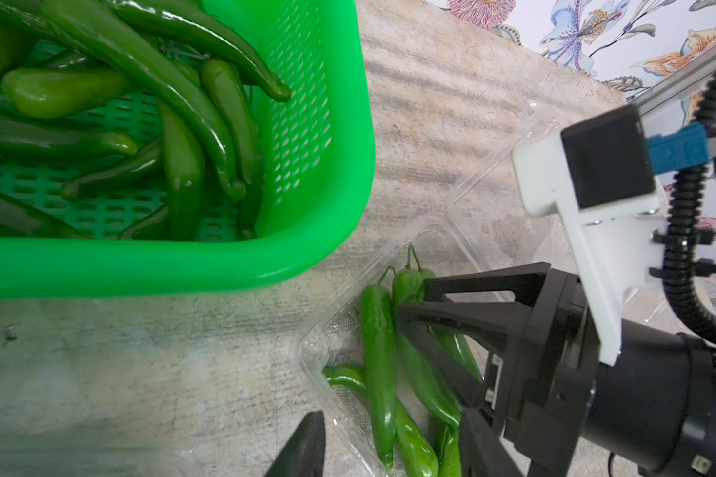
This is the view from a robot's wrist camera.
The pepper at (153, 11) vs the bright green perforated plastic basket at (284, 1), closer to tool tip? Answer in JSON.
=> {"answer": "pepper"}
